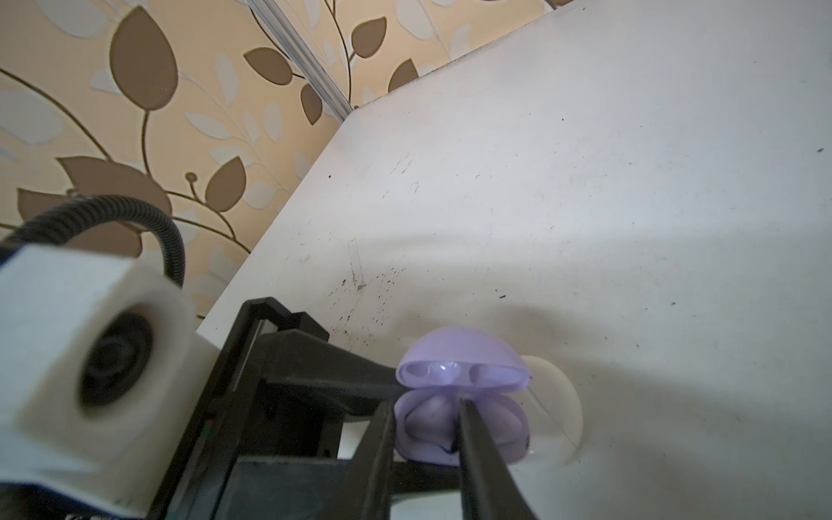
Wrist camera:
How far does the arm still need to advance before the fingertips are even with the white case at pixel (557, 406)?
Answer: 4.2 cm
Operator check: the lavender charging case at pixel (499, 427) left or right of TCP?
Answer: Right
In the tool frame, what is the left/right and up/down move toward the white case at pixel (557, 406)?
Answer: Right 7.0 cm and down 4.7 cm
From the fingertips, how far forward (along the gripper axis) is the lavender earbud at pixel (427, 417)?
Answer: 0.6 cm
